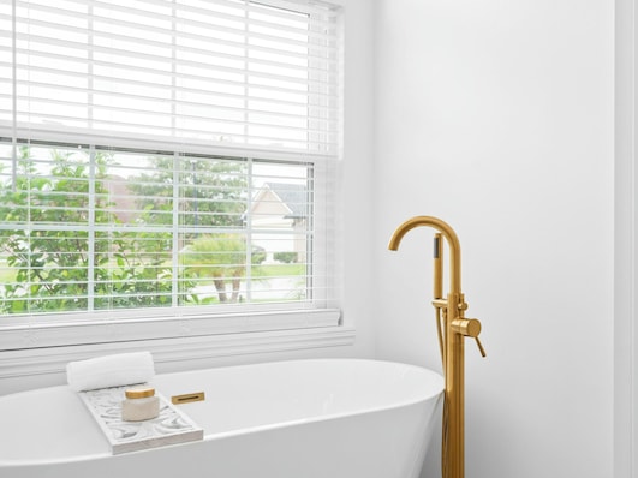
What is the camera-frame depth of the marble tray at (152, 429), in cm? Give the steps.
Edge pixels: (78, 393), (203, 438)
True size parallel to the image plane ≈ 33.5 cm
Apparent size = √((203 − 78)² + (438 − 393)²) = 133 px
Focal length ≈ 560 px
Depth = focal length × true size / apparent size = 560 × 33.5 / 133 = 141.1 cm
